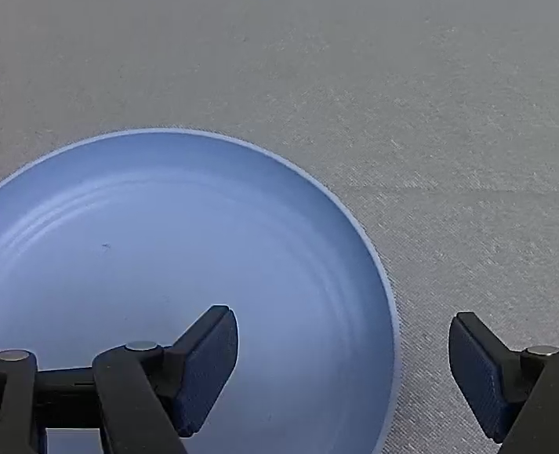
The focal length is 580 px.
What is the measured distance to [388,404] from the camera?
193 millimetres

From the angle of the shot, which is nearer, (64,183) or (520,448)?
(520,448)

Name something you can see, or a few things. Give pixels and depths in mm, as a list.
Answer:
- empty blue plate [145,238]: 258 mm

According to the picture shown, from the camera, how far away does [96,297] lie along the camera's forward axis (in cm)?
24.4

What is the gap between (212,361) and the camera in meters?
0.12

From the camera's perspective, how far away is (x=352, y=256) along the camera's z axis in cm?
23.4

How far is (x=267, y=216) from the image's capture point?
257 mm

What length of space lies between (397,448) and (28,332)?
0.517 ft

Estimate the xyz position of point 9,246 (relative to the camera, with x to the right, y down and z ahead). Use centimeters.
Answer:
(-12.5, 1.1, 25.2)

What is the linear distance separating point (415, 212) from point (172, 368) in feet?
0.61

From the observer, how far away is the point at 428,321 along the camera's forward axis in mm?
237

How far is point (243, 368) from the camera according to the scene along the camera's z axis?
22.5cm

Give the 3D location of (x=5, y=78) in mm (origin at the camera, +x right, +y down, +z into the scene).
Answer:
(-173, -89, 330)

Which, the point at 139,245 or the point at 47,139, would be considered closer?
the point at 139,245

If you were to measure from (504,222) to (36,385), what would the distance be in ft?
0.75

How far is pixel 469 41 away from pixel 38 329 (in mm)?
286

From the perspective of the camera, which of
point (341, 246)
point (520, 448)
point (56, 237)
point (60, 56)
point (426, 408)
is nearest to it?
point (520, 448)

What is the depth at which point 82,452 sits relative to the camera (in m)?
0.19
